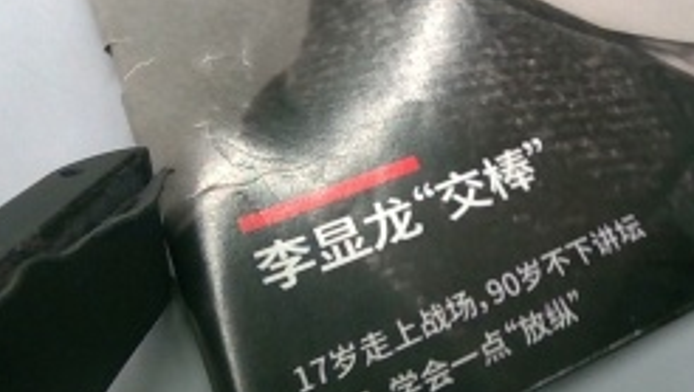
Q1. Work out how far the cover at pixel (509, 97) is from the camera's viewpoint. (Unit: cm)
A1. Close to 11.5 cm.

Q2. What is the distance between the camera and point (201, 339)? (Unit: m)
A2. Close to 0.102 m.

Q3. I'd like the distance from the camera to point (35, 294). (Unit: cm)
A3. Roughly 6.6 cm from the viewpoint.

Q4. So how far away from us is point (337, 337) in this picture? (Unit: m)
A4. It's 0.101 m away.

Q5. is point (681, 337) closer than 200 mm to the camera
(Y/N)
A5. Y

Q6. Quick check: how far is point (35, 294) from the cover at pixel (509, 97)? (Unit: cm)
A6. The distance is about 8.4 cm.

